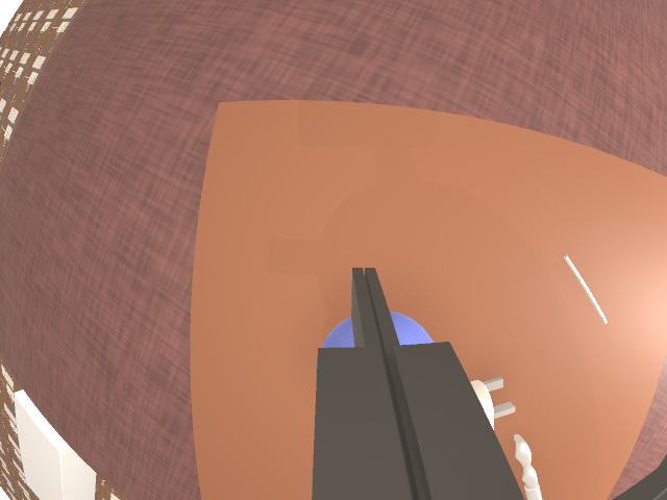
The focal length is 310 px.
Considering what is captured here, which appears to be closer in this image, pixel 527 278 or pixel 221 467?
pixel 527 278

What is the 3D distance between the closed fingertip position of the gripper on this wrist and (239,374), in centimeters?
13.2

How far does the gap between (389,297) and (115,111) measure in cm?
28.8

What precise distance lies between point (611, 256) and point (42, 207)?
0.537 meters

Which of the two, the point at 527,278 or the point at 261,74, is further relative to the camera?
the point at 261,74

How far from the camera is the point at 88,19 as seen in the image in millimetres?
233

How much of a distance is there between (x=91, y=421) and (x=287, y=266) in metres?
0.286

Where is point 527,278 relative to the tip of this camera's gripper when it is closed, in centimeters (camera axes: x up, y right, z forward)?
(-0.3, 11.9, 6.0)

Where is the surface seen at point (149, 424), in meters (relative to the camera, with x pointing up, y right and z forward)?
(-0.156, -0.164, 0.212)

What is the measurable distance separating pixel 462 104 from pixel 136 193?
25.8 cm

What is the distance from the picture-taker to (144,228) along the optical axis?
21.2 centimetres

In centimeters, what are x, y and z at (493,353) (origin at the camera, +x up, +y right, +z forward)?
(-7.0, 10.7, 18.1)

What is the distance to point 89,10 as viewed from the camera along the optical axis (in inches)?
9.23

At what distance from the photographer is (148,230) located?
0.212 meters

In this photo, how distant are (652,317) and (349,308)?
0.272 metres

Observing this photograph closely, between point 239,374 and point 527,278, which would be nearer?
point 527,278

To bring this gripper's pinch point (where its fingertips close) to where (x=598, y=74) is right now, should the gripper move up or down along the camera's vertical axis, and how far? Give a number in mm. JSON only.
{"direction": "up", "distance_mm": 174}

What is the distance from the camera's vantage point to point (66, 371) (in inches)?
8.86

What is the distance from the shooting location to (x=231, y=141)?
20.1cm

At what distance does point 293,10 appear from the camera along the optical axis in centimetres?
20.2

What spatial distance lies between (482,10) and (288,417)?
356mm

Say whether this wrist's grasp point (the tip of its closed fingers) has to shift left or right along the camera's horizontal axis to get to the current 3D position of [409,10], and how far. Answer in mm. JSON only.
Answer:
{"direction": "right", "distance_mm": 49}

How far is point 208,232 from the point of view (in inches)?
7.97

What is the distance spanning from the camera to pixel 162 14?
21.7 centimetres

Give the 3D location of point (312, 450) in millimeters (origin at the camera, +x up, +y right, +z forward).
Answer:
(-146, -16, 193)
